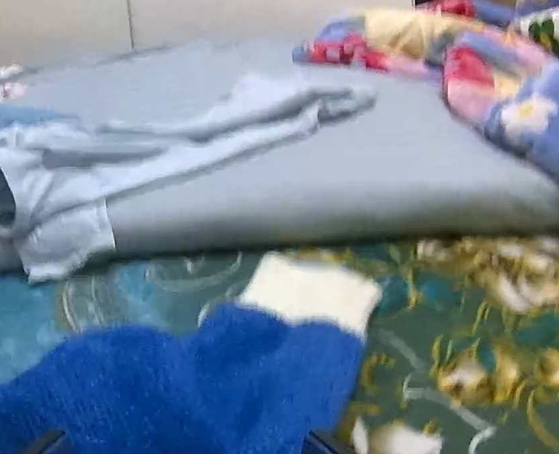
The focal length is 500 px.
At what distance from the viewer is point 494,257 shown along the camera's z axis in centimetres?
39.9

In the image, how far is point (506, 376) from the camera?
0.904 ft

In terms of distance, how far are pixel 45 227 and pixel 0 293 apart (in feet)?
0.218

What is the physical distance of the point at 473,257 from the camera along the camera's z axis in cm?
39.6

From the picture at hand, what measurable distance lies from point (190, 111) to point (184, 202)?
27.1 centimetres

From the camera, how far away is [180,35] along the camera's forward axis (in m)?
1.655

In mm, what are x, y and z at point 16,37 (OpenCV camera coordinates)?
(-888, -721, 1516)

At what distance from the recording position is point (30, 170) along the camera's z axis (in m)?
0.387

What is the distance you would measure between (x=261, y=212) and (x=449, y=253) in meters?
0.160

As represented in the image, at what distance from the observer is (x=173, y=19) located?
5.337 ft

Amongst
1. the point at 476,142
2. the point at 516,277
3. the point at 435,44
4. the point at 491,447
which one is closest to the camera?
the point at 491,447

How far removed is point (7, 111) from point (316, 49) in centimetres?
70.9

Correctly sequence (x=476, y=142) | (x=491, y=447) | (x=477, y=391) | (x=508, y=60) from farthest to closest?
(x=508, y=60)
(x=476, y=142)
(x=477, y=391)
(x=491, y=447)

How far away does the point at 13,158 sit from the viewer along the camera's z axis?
1.235 feet

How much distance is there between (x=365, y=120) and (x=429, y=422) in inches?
16.32

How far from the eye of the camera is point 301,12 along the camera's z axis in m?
1.683

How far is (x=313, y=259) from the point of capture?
394 millimetres

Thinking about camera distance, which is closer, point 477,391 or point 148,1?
point 477,391

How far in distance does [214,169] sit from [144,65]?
728mm

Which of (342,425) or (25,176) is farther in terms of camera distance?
(25,176)

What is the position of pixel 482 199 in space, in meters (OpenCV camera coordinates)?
(0.182, -0.030, 0.422)

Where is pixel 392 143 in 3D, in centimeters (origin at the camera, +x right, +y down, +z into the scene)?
(12.1, -9.1, 52.0)

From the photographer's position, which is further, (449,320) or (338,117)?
(338,117)
